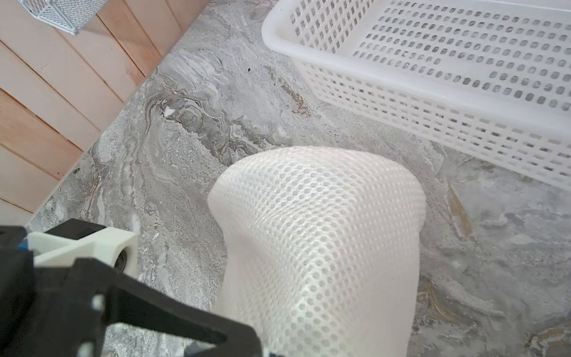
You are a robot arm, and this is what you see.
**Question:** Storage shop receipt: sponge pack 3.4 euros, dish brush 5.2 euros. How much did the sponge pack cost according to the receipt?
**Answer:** 3.4 euros

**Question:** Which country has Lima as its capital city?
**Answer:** Peru

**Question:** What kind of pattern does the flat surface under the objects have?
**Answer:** Grey marble-like swirls and veins

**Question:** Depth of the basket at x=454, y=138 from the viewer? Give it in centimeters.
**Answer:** around 28.1 cm

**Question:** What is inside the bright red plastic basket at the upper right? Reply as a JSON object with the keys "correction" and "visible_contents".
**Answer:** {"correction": "The basket at the upper right is white, not red.", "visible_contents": "nothing visible"}

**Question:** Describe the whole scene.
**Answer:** A white mesh item, which looks like a fabric bag, sits on a grey marbled surface in front of a dark gripper. A white plastic basket with many holes is at the upper right. Wooden boards and part of a pale mesh object can be seen at the upper left.

